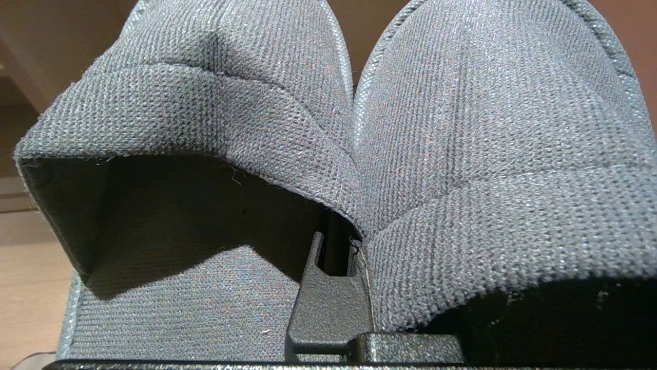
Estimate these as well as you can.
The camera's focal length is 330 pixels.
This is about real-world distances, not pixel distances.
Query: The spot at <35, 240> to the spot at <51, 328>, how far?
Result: Around 0.303 meters
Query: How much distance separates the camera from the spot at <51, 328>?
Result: Around 0.739 meters
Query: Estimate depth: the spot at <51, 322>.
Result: Around 0.747 meters
